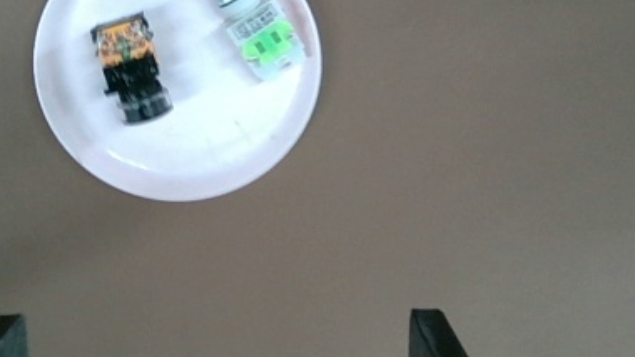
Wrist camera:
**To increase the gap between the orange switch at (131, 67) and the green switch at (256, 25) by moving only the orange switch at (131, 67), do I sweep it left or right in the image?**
left

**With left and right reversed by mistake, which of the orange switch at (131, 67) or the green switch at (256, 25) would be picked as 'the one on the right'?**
the orange switch

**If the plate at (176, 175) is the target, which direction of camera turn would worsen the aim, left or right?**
right

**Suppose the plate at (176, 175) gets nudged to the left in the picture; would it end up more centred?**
no

